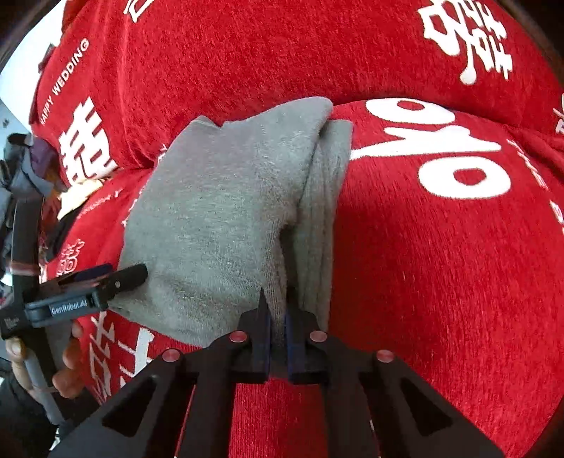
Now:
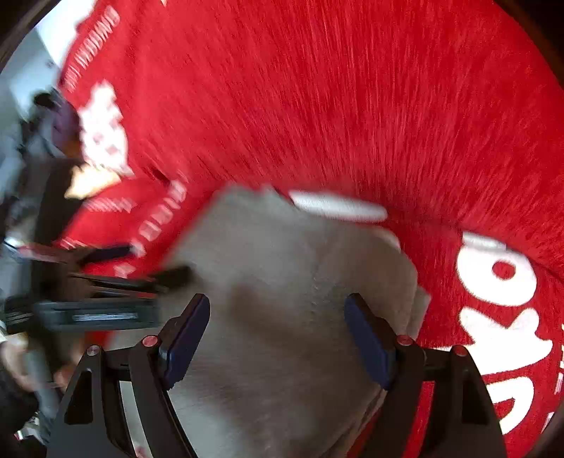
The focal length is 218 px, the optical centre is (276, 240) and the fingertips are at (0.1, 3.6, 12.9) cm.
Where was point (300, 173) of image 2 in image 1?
[245, 95]
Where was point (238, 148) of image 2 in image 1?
[204, 94]
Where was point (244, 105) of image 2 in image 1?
[205, 64]
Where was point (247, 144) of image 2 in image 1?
[209, 88]
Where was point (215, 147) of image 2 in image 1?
[188, 101]
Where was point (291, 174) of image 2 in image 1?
[240, 99]
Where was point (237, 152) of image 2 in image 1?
[204, 98]
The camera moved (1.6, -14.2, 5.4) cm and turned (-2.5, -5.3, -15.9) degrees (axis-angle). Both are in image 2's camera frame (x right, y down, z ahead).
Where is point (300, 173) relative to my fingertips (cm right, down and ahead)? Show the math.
Match in image 1: (245, 95)
Lens distortion: too large to triangulate
Depth ≈ 16.6 cm
Right of the camera ≈ 1.9 cm
Down from the camera ≈ -5.3 cm
From the fingertips = (right, down, depth) − fingertips = (1.9, -5.3, 16.6) − (0.1, 3.6, 12.9) = (1.8, -8.9, 3.7) cm
Between the fingers? no
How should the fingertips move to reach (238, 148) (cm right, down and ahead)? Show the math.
Match in image 1: (204, 94)
Lens distortion: too large to triangulate
Depth ≈ 17.5 cm
Right of the camera ≈ -3.3 cm
Down from the camera ≈ -8.1 cm
From the fingertips = (right, down, depth) − fingertips = (-3.3, -8.1, 17.5) − (0.1, 3.6, 12.9) = (-3.4, -11.7, 4.6) cm
Between the fingers? no
